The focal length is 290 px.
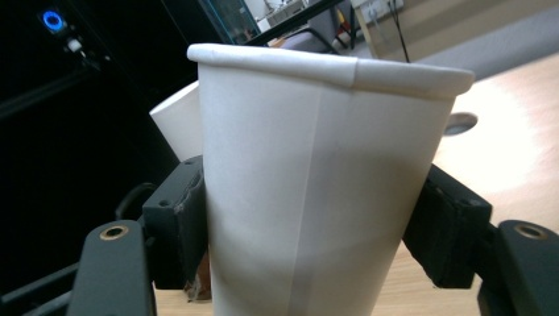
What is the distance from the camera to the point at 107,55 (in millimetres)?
1195

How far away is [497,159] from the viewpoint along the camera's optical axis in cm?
27.2

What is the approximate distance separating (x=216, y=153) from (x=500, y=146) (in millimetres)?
318

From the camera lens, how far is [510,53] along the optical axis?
1635mm

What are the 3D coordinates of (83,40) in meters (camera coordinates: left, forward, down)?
(0.790, 1.151, -0.476)

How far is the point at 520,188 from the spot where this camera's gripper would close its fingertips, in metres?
0.230

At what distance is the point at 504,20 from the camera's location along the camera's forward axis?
3.933ft

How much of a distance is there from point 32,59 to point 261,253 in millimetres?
1381

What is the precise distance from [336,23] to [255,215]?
3.879m

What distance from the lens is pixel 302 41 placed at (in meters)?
3.181

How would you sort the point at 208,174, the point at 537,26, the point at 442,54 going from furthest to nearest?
the point at 442,54 → the point at 537,26 → the point at 208,174

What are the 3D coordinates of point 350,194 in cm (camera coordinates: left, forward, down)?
(-1.5, 6.0, 0.8)

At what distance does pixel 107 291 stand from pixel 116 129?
134.6 centimetres

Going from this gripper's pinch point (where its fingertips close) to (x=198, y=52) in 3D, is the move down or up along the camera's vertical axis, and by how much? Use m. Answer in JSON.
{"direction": "up", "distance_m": 0.029}

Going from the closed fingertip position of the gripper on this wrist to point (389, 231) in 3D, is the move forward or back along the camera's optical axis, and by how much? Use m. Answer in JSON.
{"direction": "back", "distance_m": 0.042}

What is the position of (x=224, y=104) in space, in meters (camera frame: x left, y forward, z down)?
(0.012, 0.062, -0.011)

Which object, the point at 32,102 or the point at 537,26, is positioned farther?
the point at 537,26

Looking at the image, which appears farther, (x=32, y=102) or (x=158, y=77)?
(x=158, y=77)

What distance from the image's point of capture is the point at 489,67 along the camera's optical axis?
5.314 ft

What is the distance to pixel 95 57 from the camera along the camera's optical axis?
118.0cm

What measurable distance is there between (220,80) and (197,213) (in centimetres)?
3.7

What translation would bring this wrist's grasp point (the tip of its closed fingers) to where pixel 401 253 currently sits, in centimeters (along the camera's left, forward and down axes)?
(-9.7, 13.4, 7.6)

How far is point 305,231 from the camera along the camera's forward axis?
0.064m

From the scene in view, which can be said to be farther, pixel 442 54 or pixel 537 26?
pixel 442 54

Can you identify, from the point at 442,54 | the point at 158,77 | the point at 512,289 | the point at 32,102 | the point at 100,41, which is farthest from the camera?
the point at 442,54

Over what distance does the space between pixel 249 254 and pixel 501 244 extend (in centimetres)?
5.6

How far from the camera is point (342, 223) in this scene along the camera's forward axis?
63mm
